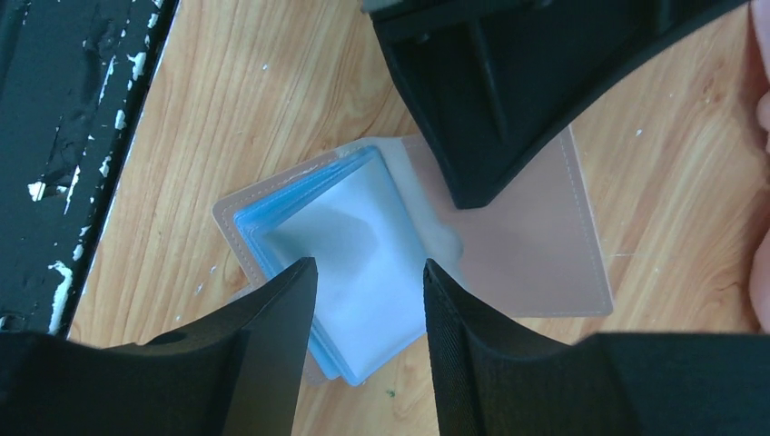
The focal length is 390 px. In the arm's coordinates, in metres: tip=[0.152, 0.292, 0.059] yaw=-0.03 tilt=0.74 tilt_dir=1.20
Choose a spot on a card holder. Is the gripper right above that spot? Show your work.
Card holder: pixel (357, 211)
Spot straight below the gripper: (352, 251)
Error right in the picture ≈ 0.002 m
Error up in the picture ≈ 0.018 m
Picture right, in the arm's axes = (cos(yaw), sin(yaw)) = (cos(-0.03), sin(-0.03)) = (1.000, -0.030)
Picture up, in the arm's axes = (-sin(yaw), cos(yaw)) = (0.030, 1.000)
Move = error right × picture right + error up × picture up = 0.002 × (1.000, -0.030) + 0.018 × (0.030, 1.000) = (0.003, 0.018) m
New position = tip + move = (0.152, 0.292) + (0.003, 0.018) = (0.155, 0.310) m
Distance to move = √(0.003² + 0.018²) = 0.018 m
Lined up (within 0.02 m)? 0.018 < 0.02, so yes
